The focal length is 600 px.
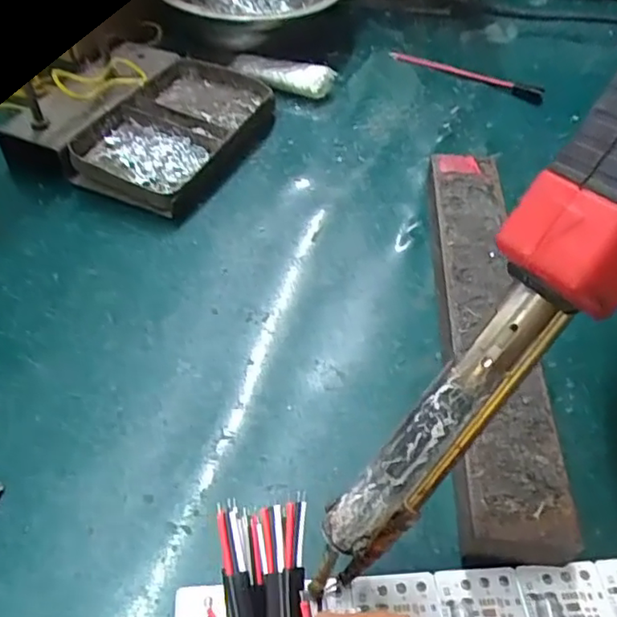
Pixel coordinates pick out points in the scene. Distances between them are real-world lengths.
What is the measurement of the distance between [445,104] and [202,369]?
0.766 feet

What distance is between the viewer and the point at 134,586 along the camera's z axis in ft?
0.581

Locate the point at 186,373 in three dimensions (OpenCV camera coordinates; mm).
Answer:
(-46, 25, 229)

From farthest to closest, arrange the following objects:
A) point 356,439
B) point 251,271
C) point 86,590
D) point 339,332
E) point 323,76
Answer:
point 323,76 → point 251,271 → point 339,332 → point 356,439 → point 86,590

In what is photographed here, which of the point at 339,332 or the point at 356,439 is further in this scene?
the point at 339,332

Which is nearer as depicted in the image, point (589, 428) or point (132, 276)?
point (589, 428)

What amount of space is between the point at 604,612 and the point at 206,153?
25.4cm

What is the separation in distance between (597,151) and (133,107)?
0.253 meters

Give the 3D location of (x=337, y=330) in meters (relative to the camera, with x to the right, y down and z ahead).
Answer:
(0.012, 0.009, 0.245)

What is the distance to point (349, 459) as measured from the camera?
0.679ft

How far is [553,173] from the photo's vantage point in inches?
5.43

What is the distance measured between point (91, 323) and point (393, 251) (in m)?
0.136

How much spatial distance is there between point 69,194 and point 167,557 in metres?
0.188

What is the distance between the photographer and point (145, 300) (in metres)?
0.254

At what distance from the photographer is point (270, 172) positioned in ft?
1.031

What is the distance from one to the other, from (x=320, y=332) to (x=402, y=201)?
9.5 cm

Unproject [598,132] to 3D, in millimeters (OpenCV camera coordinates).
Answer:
(64, -39, 133)

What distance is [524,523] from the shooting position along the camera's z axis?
6.94 inches

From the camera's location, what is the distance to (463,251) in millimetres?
251

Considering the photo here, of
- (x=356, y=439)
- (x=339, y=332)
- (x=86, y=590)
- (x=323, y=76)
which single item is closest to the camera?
(x=86, y=590)

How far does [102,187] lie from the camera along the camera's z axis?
0.290 meters

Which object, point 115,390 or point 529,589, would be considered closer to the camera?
point 529,589

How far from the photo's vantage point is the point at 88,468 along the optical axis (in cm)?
20.2
